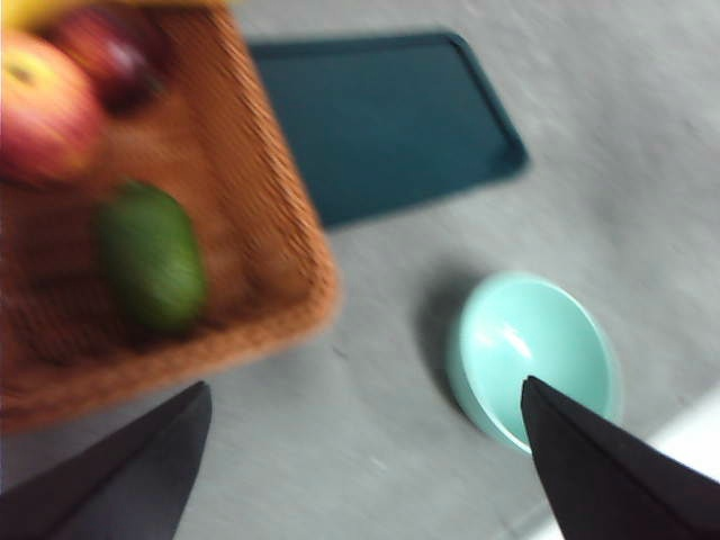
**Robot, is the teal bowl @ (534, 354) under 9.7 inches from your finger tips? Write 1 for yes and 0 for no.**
0

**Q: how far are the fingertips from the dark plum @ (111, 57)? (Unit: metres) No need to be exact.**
About 0.28 metres.

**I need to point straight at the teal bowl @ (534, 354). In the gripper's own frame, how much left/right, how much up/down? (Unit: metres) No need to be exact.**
Shift 0.13 metres to the right and 0.13 metres down.

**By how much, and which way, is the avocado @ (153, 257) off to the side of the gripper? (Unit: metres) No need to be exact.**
That's 0.11 metres to the left.

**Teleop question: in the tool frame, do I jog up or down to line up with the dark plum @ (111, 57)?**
Go up.

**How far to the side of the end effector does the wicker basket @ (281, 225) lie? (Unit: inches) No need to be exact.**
Something like 2 inches to the left.

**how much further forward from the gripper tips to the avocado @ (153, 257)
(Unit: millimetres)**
Roughly 145 millimetres ahead of the tips.

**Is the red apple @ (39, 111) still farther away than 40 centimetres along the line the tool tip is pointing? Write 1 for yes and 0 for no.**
0

